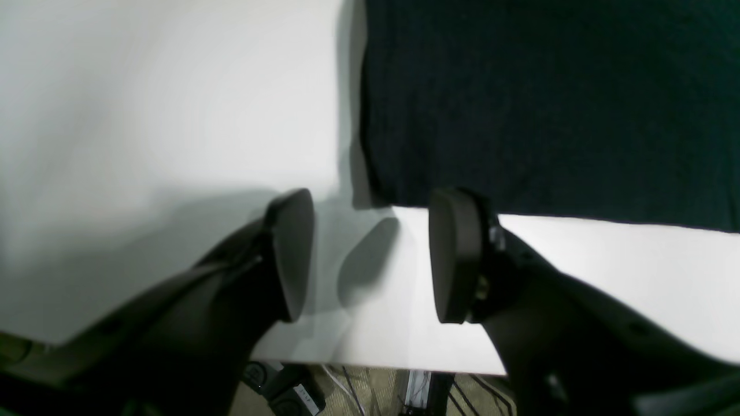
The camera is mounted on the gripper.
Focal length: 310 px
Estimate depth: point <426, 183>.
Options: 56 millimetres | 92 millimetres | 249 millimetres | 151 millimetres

151 millimetres

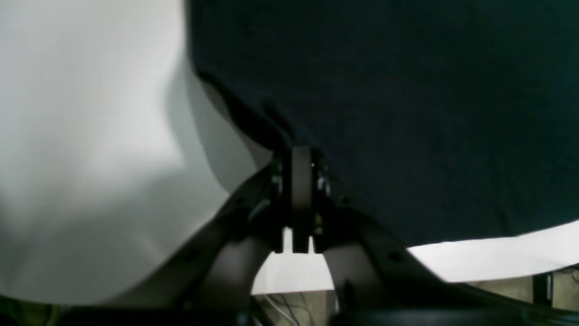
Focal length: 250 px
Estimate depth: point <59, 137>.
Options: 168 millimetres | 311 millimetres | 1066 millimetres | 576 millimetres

168 millimetres

